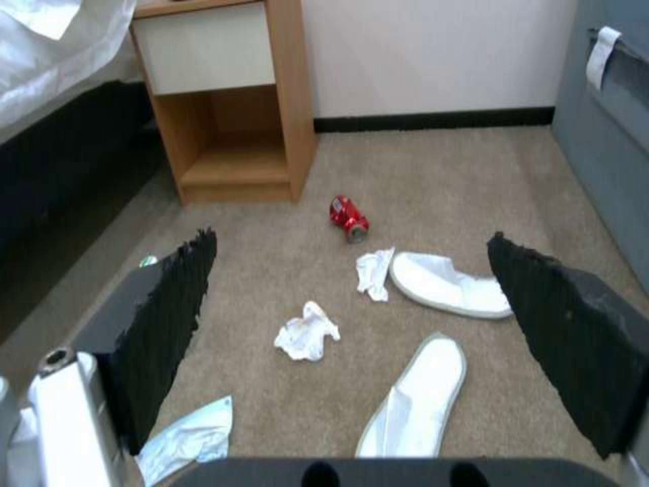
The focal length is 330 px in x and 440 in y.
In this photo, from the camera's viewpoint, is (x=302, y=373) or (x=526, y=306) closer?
(x=526, y=306)

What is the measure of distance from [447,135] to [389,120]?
211mm

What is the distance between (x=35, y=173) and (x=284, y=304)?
1.943ft

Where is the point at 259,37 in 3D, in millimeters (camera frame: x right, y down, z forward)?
(-160, -377, 798)

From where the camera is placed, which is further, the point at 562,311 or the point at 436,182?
the point at 436,182

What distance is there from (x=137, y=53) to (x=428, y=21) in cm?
87.2

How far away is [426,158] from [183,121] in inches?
31.50

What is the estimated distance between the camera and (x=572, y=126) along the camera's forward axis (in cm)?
96.7

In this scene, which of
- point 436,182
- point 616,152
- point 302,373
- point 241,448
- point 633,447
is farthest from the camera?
point 436,182

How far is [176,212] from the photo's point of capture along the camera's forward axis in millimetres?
1055

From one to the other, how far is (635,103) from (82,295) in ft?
4.23

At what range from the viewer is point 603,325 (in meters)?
0.07

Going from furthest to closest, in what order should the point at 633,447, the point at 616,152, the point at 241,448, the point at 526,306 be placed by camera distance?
1. the point at 616,152
2. the point at 241,448
3. the point at 526,306
4. the point at 633,447

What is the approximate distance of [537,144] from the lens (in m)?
1.06

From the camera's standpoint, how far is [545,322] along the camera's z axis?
93mm

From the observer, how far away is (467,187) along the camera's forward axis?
3.148 ft

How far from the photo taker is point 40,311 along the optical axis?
32.41 inches

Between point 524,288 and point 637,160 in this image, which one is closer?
point 524,288

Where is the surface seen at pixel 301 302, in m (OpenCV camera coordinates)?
(-0.054, 0.100, 0.743)

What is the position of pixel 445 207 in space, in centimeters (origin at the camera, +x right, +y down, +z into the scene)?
(33.6, -7.6, 91.1)

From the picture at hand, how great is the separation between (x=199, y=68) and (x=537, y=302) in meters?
0.93

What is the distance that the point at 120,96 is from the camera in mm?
936

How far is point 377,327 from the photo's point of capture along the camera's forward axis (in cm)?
67.7
